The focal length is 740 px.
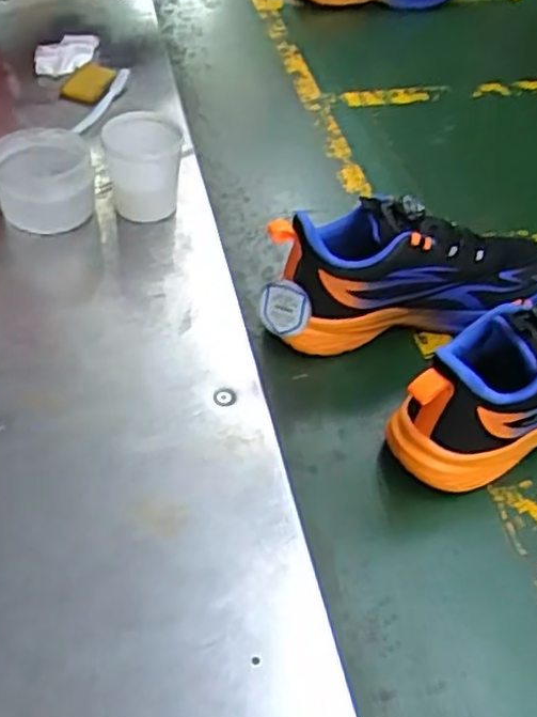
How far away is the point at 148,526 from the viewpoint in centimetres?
50.3

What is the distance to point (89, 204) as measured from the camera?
0.712 meters

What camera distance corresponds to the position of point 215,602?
18.55 inches

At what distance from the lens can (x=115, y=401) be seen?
57.3cm

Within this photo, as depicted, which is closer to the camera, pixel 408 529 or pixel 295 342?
pixel 408 529

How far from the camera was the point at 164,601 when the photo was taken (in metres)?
0.469

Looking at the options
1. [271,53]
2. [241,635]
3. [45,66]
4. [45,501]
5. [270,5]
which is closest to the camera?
[241,635]

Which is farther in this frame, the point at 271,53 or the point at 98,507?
the point at 271,53

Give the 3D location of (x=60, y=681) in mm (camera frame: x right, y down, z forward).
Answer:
(-125, 193, 428)

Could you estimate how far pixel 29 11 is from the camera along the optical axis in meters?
1.085

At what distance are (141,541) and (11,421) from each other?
0.479 ft

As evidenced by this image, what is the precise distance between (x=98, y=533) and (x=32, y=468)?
75mm

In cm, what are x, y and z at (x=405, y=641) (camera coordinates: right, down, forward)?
(9.0, 18.7, 48.4)

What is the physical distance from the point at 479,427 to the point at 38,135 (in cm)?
49.7

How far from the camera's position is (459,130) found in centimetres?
94.1

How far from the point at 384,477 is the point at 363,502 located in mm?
30

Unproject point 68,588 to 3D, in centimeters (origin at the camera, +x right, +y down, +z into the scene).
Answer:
(-13.0, 14.9, 46.7)

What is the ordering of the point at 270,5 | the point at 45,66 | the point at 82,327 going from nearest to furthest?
the point at 82,327, the point at 45,66, the point at 270,5

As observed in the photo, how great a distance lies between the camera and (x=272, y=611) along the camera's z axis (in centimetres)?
46.9

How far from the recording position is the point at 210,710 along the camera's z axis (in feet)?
1.398

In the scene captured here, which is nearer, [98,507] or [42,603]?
[42,603]

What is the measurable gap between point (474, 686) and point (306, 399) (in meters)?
0.256

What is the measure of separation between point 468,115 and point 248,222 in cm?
37.5
